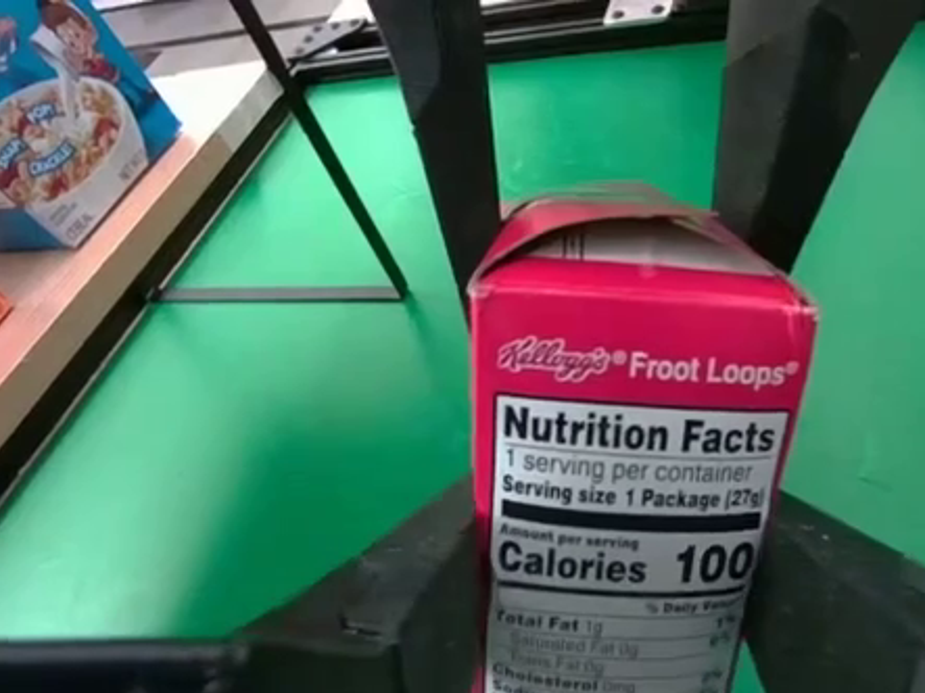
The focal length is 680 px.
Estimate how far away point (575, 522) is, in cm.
8.6
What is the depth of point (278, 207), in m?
0.494
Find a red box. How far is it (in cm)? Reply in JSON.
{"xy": [642, 326], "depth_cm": 7.9}
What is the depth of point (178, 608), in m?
0.309
